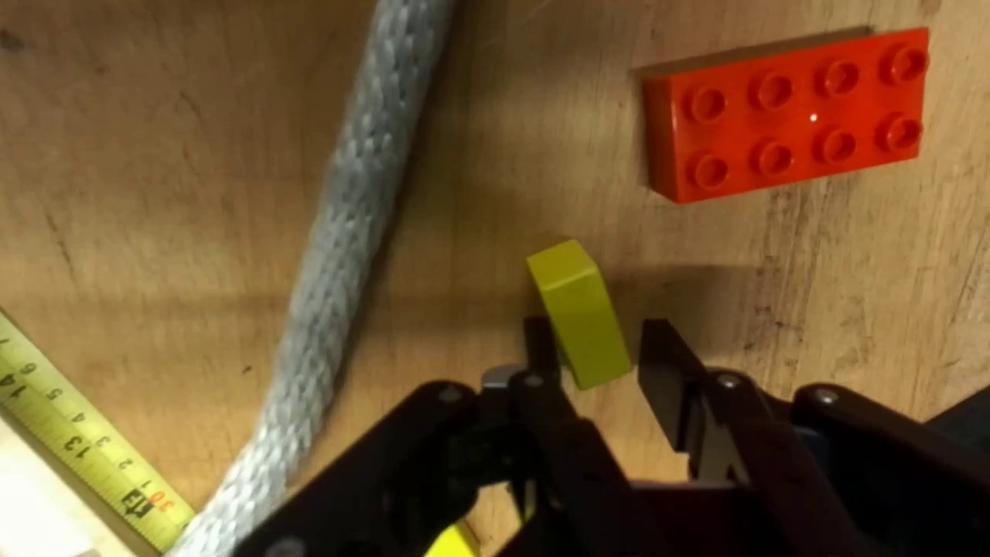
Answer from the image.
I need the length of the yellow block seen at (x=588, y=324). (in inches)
1.6 inches
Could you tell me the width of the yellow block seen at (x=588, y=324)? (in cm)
1.7 centimetres
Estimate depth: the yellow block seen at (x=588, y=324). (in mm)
150 millimetres
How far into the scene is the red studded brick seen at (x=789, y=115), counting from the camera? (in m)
0.139 metres
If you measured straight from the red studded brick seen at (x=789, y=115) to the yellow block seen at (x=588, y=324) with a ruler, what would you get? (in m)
0.071 metres
